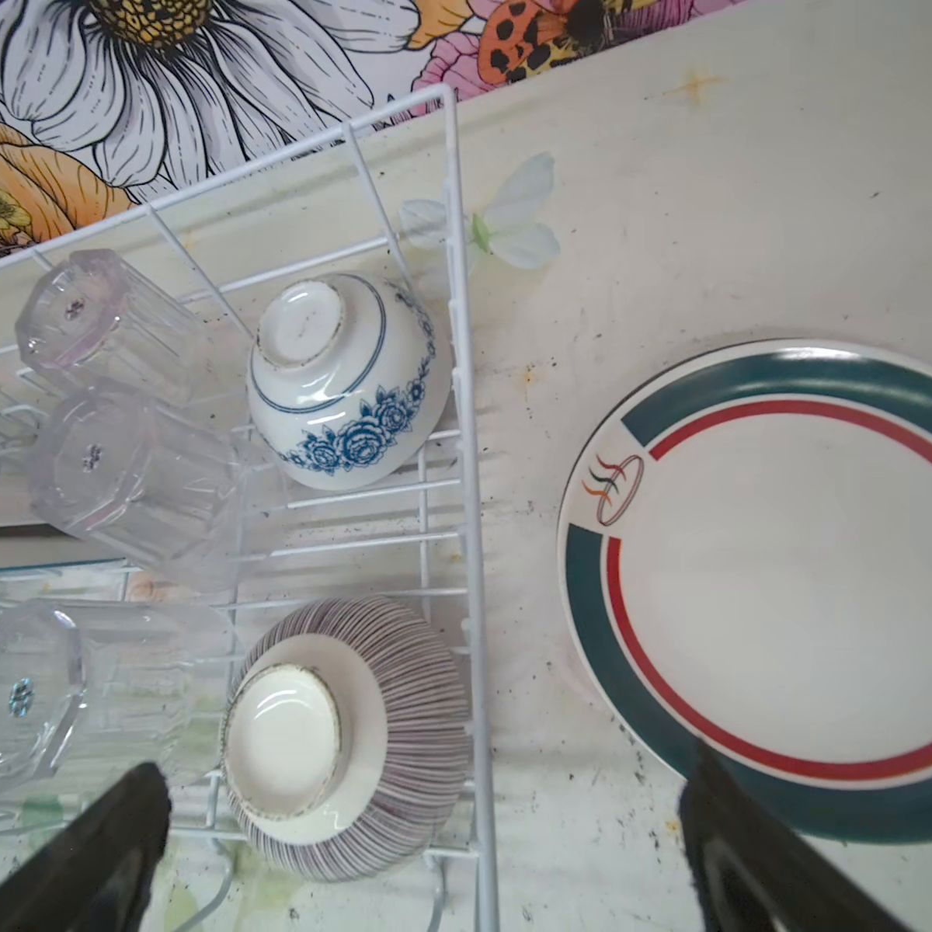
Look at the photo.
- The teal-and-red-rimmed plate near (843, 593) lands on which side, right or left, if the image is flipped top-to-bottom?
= right
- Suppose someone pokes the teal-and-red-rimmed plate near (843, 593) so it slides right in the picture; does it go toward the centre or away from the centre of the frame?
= away from the centre
